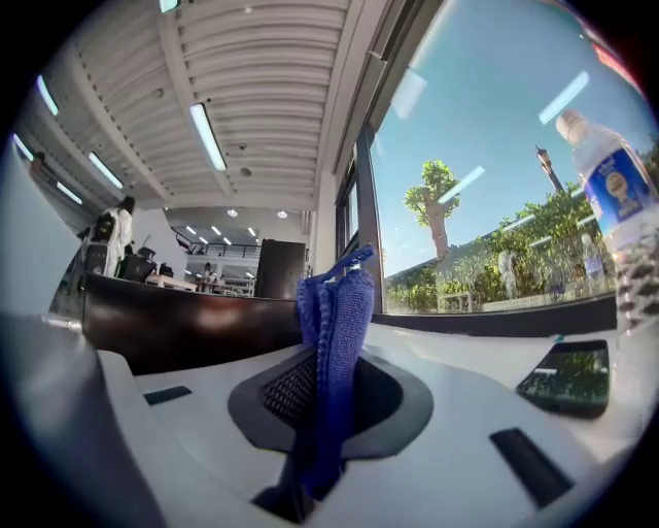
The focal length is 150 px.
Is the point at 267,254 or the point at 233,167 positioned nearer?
the point at 267,254

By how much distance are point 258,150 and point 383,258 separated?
2.933 m

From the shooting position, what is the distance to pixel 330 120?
5.405 ft

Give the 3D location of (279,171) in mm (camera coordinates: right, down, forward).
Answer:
(-1110, -1947, 2848)

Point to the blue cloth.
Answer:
(337, 308)

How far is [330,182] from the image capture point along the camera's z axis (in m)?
2.432

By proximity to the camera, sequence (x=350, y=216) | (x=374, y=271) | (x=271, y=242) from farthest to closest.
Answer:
(x=350, y=216), (x=271, y=242), (x=374, y=271)

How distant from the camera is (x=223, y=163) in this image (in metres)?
2.087

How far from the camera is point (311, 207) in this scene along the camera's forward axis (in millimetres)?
3668

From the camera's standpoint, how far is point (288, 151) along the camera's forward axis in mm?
2380

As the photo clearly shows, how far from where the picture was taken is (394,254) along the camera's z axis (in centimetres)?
93.6

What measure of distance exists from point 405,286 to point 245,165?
11.580 feet

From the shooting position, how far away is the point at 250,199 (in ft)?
11.185

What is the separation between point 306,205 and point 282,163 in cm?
117.7

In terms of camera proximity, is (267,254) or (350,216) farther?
(350,216)

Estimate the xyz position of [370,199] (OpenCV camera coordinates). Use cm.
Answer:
(29.1, -51.9, 115.2)

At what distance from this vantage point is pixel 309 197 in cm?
361.3

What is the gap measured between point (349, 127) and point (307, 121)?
76.7cm
